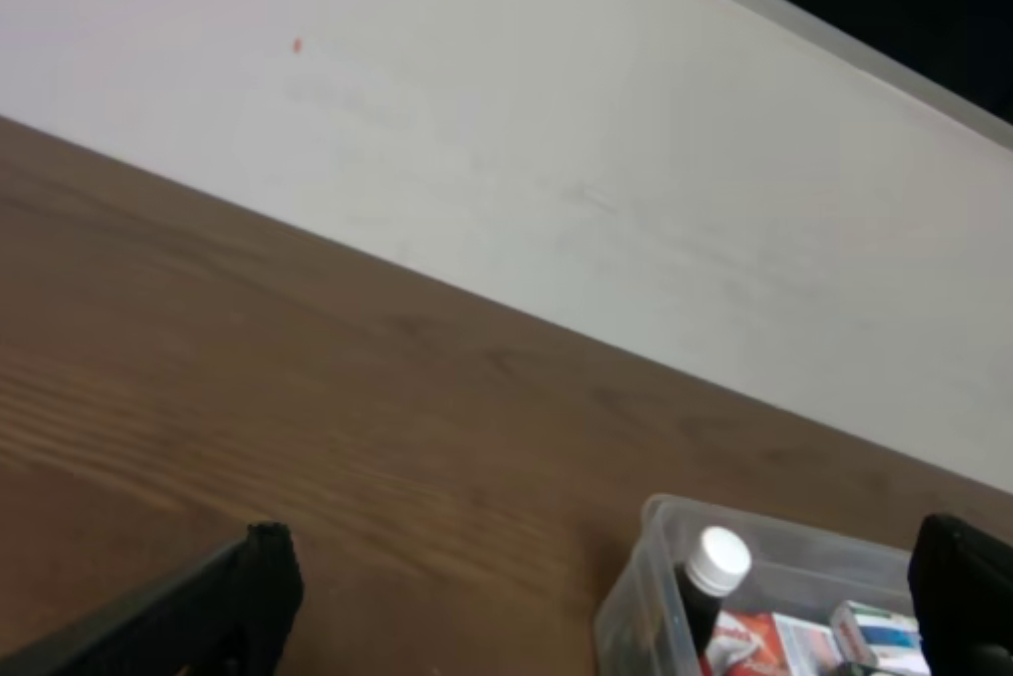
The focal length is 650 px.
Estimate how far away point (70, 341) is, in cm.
41.3
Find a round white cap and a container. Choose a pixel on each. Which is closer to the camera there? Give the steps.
Round white cap: at (718, 561), depth ~ 33.3 cm
Container: at (820, 569), depth ~ 43.4 cm
Depths: 33.3 < 43.4
Answer: round white cap
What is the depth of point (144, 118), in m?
0.58
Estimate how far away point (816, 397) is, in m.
0.77
